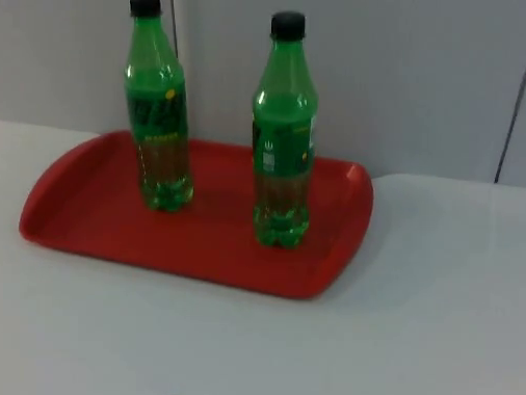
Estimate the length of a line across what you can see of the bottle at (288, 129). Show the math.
Actual size ≈ 5.7 cm
Edges: (253, 129), (313, 129)
Size in pixels = 313 − 253 = 60 px
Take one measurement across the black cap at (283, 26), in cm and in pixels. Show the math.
Actual size ≈ 2.9 cm
Edges: (271, 26), (305, 26)
Size in pixels = 305 − 271 = 34 px
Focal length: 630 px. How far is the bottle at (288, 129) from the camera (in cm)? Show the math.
Depth = focal length × actual size ÷ size in pixels = 630 × 5.7 ÷ 60 = 59.9 cm
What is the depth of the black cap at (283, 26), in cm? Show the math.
Depth = focal length × actual size ÷ size in pixels = 630 × 2.9 ÷ 34 = 53.7 cm
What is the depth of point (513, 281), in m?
0.631
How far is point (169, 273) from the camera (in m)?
0.661
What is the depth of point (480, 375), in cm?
54.1
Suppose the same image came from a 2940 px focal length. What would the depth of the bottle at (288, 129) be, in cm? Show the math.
Depth = focal length × actual size ÷ size in pixels = 2940 × 5.7 ÷ 60 = 279.3 cm
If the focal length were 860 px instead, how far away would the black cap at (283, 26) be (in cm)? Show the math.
Depth = focal length × actual size ÷ size in pixels = 860 × 2.9 ÷ 34 = 73.4 cm
